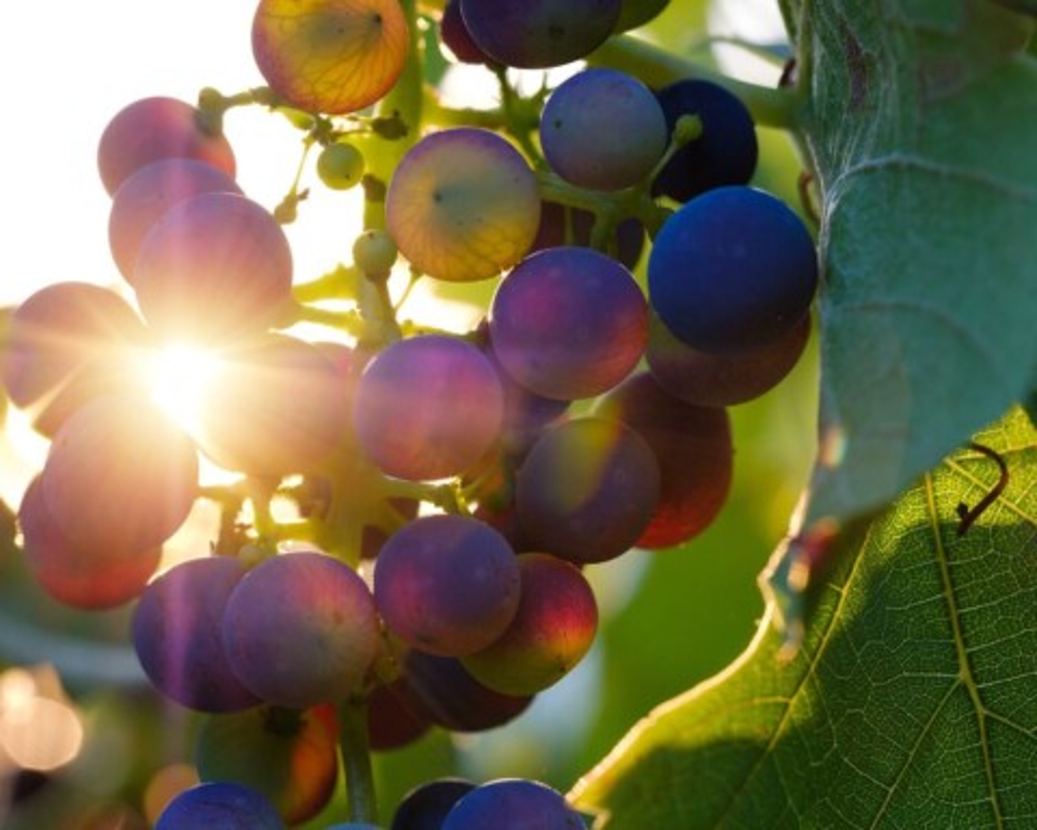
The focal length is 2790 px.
Side to side, the width of the blue-purple grape at pixel (733, 271) is about 1.4 cm.
Judging from the image, the single round grape at pixel (677, 457) is about 1.6 cm long.
Looking at the blue-purple grape at pixel (733, 271) and the vine stem at pixel (685, 68), the one further back is the vine stem.
The yellow-green grape at pixel (463, 206) measures 1.4 cm across.
The distance from the camera to the yellow-green grape at pixel (463, 206) is 24.1 cm.
The blue-purple grape at pixel (733, 271) and the vine stem at pixel (685, 68) are 4.6 cm apart.
As far as I can tell, the single round grape at pixel (677, 457) is 26.1 cm from the camera.
